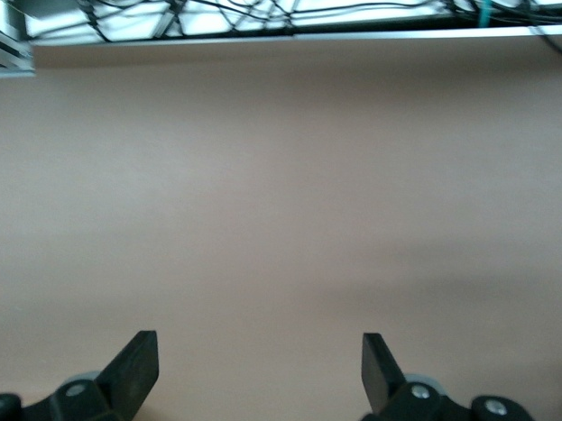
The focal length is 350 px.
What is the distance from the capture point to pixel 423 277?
533 mm

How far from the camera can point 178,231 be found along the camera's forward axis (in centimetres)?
54.4

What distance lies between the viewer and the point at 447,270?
0.532 metres

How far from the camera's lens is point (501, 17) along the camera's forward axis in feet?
1.710

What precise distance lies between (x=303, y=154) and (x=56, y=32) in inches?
17.34

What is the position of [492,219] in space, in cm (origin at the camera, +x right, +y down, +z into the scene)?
(32.5, 1.4, 52.7)

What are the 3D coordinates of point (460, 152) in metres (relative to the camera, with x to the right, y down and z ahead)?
(0.273, -0.088, 0.525)

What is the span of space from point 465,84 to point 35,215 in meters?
0.696

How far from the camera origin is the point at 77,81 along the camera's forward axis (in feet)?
1.776

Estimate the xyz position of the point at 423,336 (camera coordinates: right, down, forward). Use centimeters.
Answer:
(22.2, 19.7, 53.7)

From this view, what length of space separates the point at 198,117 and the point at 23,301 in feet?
1.326

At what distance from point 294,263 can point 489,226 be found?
0.305 metres

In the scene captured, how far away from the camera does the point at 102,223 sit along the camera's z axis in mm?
548

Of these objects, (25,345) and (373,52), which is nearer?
(373,52)

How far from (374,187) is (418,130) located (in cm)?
10.8

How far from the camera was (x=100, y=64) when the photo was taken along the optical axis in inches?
21.23

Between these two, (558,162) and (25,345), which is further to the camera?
(25,345)

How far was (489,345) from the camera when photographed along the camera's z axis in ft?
1.751

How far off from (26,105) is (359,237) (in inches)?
21.87

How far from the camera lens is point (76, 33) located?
55.6 centimetres

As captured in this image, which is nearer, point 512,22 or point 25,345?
point 512,22
